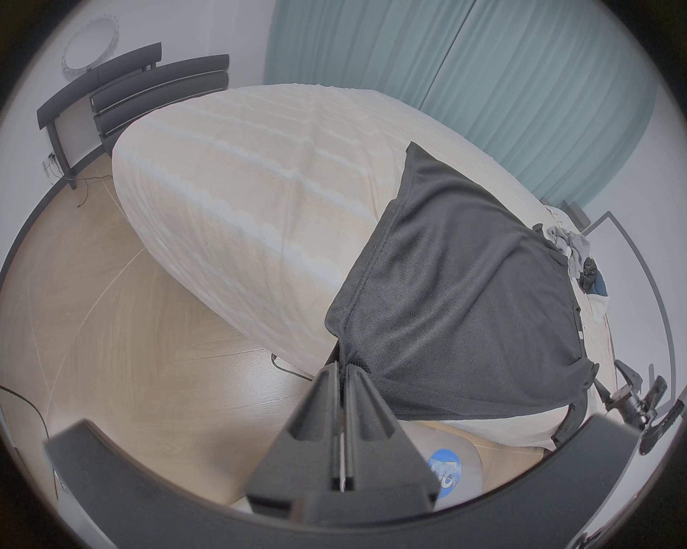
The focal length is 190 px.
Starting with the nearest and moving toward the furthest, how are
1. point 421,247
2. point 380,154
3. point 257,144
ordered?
point 421,247, point 257,144, point 380,154

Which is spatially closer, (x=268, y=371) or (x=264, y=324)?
(x=264, y=324)

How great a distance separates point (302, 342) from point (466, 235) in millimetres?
234

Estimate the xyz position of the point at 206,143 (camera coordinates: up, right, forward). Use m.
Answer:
(0.169, -0.175, 0.173)

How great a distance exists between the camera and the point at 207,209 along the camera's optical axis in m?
0.14

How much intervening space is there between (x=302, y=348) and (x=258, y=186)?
188 mm

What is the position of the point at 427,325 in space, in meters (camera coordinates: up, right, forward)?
(-0.038, 0.062, 0.127)

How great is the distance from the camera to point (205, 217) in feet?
0.48

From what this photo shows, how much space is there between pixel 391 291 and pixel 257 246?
113mm

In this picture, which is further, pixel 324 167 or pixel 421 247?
pixel 324 167

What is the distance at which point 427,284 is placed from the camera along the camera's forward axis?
147 mm

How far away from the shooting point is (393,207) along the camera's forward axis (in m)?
0.18

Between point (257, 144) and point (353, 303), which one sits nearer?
point (353, 303)

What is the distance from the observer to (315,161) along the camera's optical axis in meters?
0.20

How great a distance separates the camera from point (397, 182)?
21.7cm

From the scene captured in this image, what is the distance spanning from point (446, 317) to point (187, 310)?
2.034 ft

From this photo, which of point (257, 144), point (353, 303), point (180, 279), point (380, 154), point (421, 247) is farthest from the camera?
point (180, 279)

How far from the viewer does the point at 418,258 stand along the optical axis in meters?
0.16

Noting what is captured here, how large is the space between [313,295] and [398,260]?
2.95 inches

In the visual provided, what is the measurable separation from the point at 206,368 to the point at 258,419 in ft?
0.62

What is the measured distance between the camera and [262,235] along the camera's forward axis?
14.2 centimetres

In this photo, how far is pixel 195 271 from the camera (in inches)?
8.68

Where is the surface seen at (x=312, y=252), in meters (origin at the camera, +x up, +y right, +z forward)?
(0.017, -0.024, 0.143)
